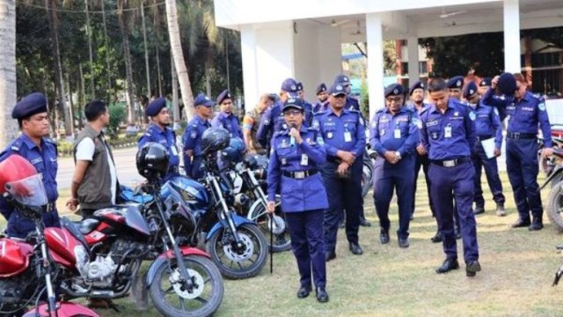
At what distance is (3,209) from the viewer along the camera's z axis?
443cm

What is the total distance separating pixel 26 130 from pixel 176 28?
9512mm

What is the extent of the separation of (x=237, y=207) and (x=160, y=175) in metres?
1.93

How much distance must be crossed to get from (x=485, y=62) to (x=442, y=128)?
75.6ft

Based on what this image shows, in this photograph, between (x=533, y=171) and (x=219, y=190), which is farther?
(x=533, y=171)

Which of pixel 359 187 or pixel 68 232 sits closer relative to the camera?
pixel 68 232

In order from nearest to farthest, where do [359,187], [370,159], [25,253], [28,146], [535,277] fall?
[25,253], [28,146], [535,277], [359,187], [370,159]

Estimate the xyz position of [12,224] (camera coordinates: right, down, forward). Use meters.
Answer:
(-1.93, 0.47, 4.46)

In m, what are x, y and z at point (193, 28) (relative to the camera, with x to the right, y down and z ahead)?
(-5.13, -7.53, 36.00)

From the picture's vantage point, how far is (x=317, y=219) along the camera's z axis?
5.23m

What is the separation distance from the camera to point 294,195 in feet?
17.0

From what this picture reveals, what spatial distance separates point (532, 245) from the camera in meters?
6.63

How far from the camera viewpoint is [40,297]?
3764 mm

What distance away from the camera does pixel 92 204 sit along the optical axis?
5.37m

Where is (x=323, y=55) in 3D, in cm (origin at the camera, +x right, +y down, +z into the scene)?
(135, -334, 2005)

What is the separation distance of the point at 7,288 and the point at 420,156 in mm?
5384

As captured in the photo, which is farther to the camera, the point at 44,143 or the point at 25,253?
the point at 44,143

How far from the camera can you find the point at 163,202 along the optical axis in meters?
5.00

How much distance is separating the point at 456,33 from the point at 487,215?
16.3m

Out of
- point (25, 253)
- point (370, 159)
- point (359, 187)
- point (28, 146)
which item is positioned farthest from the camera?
point (370, 159)

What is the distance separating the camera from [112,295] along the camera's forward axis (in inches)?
185

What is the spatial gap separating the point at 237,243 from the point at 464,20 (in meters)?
18.3

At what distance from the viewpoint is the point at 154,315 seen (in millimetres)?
5172
